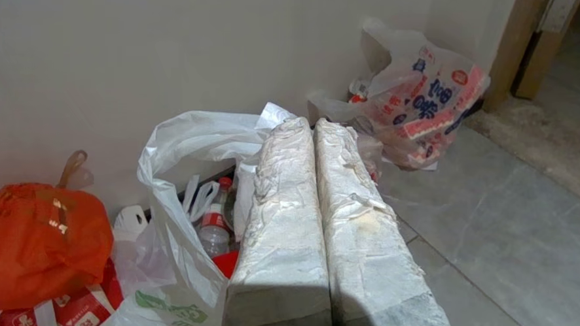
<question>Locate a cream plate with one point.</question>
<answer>Not found.</answer>
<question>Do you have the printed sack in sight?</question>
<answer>Yes.</answer>
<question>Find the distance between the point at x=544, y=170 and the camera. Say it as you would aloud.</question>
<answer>One hundred three centimetres.</answer>
